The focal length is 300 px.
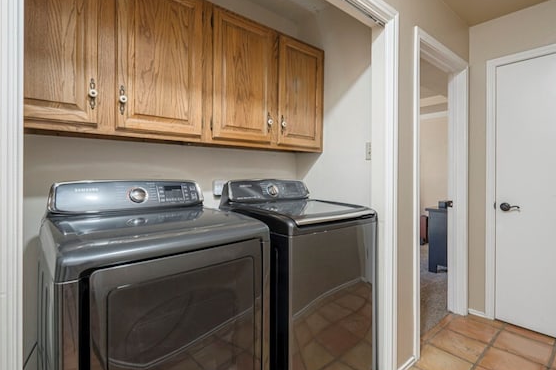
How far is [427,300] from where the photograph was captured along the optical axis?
283 centimetres

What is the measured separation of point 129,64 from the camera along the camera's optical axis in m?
1.43

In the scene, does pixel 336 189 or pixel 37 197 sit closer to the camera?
pixel 37 197

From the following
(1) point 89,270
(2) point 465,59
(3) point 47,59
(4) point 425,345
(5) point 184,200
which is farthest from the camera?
(2) point 465,59

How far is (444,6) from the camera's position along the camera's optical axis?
219 cm

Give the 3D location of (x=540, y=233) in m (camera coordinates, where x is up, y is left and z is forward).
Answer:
(-0.37, -1.98, 2.18)

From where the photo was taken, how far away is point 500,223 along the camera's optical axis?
238cm

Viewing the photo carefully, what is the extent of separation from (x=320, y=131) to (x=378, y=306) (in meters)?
1.27

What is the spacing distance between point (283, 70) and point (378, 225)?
1175 millimetres

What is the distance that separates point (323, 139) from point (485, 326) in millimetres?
1970

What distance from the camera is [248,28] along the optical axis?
1.85 meters

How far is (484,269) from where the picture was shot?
96.8 inches

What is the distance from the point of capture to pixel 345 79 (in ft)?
7.11

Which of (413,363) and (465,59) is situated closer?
(413,363)

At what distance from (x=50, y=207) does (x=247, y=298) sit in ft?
2.87

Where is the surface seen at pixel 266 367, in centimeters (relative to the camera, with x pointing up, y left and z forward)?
(-75, 5, 124)

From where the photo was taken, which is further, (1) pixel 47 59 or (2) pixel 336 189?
(2) pixel 336 189

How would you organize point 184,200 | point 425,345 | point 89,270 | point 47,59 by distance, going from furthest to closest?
1. point 425,345
2. point 184,200
3. point 47,59
4. point 89,270

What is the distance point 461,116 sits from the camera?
98.5 inches

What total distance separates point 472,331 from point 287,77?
2.36 metres

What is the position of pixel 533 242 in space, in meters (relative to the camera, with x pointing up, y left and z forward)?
(-0.44, -1.96, 2.21)

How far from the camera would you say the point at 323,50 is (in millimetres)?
2302

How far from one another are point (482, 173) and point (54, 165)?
2.94m
